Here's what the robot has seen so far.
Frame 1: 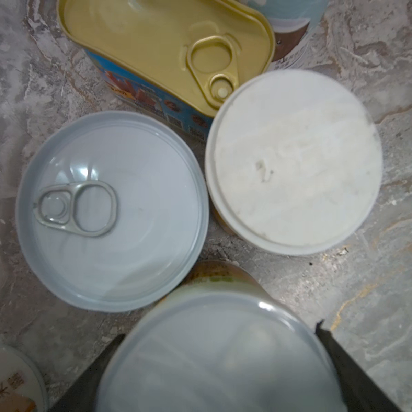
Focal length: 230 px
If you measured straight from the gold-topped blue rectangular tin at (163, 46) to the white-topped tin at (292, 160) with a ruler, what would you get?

Looks like 84 millimetres.

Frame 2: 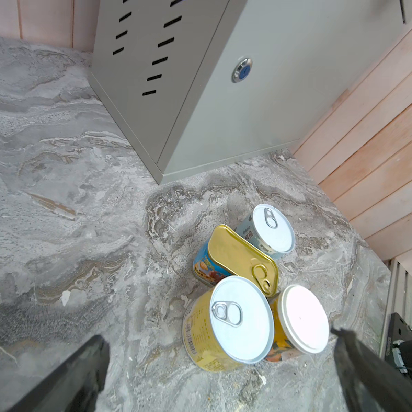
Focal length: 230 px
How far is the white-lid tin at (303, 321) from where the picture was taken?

Its depth is about 243 millimetres.

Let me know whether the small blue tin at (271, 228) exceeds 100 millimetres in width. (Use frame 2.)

No

